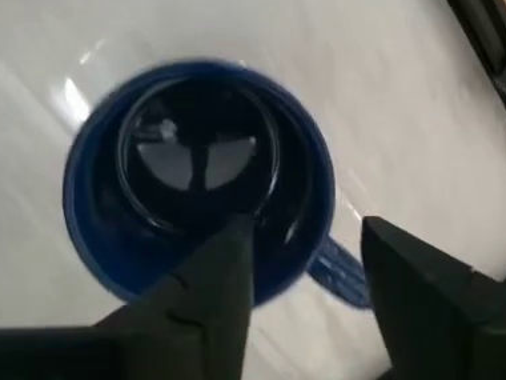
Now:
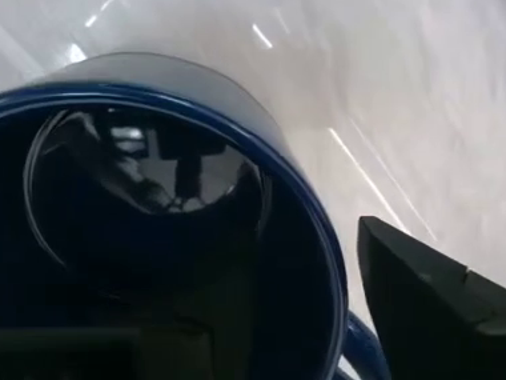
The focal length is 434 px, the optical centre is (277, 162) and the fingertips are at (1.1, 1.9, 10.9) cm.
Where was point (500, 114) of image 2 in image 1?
[438, 109]
